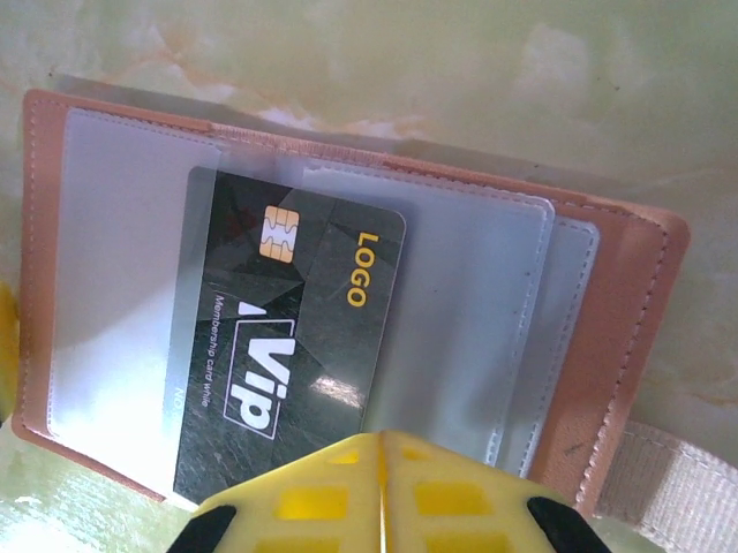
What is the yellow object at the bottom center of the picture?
Robot gripper fingers
Camera-to-surface at (162, 471) range? A rough figure will do.
Around 12 cm.
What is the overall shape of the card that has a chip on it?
Rectangle with rounded corners
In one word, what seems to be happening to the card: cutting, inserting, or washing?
Inserting
I want to know how far the black VIP credit card located at (310, 345) is from the camera. A rough figure will do.
Around 10 cm.
